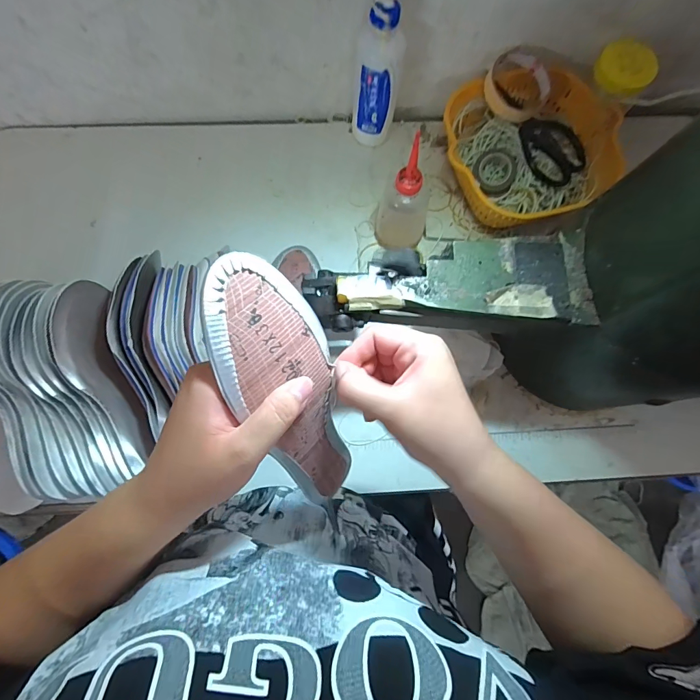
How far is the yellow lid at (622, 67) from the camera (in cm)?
48.7
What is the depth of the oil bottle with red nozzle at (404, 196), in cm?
47.0
